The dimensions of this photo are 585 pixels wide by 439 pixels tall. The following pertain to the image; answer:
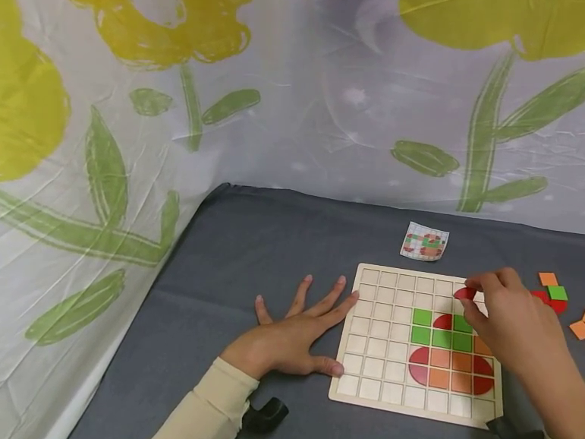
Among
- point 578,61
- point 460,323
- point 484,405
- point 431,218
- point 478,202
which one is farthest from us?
point 431,218

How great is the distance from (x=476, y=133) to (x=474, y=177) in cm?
11.5

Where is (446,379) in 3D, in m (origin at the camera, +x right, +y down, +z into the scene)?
(0.205, 0.239, 0.471)

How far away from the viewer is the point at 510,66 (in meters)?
0.34

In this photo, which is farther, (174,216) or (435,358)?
(174,216)

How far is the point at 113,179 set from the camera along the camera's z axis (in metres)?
0.42

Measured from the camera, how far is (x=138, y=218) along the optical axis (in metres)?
0.49

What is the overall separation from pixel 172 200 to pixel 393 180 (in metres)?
0.34

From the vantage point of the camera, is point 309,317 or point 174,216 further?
point 174,216

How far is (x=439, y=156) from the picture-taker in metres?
0.50

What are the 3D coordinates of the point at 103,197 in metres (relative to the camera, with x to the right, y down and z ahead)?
(-0.182, -0.025, 0.406)

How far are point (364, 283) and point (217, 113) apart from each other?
1.154ft

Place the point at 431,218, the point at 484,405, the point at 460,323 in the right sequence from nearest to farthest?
the point at 484,405 < the point at 460,323 < the point at 431,218

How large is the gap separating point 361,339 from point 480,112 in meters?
0.38

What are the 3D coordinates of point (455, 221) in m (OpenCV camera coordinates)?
(0.293, 0.004, 0.629)

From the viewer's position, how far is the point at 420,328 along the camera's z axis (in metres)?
0.52

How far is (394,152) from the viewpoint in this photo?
502 mm

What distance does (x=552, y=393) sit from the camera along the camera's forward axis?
0.30 m

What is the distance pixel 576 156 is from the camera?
0.44m

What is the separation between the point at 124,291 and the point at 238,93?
12.56 inches

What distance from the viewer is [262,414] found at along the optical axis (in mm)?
426

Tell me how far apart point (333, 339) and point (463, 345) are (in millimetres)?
185

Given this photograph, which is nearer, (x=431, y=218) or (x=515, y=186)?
(x=515, y=186)
